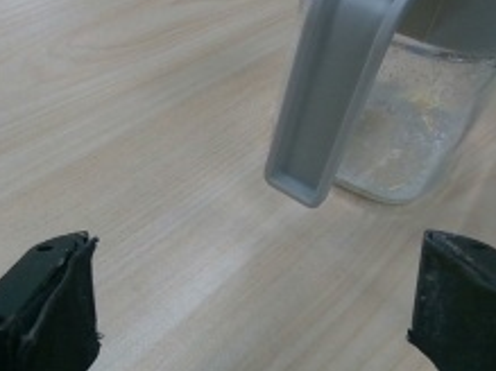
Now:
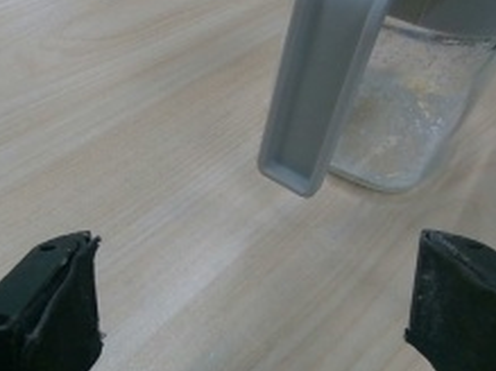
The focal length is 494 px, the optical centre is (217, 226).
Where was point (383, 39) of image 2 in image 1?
[390, 55]
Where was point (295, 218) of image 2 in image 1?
[300, 227]
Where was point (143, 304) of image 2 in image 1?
[150, 310]
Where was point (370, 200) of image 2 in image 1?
[373, 211]
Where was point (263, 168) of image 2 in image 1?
[270, 178]
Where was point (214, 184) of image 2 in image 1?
[219, 192]
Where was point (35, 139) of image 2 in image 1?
[43, 145]
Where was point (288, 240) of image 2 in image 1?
[293, 250]
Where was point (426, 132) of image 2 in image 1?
[430, 145]
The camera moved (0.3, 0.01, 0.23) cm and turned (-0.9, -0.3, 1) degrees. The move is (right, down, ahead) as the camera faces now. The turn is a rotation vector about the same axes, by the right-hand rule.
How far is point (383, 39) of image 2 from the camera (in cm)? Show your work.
Match in image 1: (390, 55)
Lens distortion: small
Corrected for the turn = (390, 55) rotated by (0.9, 0.3, -1) degrees = (391, 43)
Parallax in x = 391 - 383 = 8 px, too small to triangulate
Depth ≈ 14.7 cm
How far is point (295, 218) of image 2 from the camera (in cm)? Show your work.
Match in image 1: (300, 227)
Lens distortion: small
Corrected for the turn = (300, 227) rotated by (0.9, 0.3, -1) degrees = (303, 218)
Parallax in x = 303 - 295 = 8 px, too small to triangulate
Depth ≈ 18.1 cm
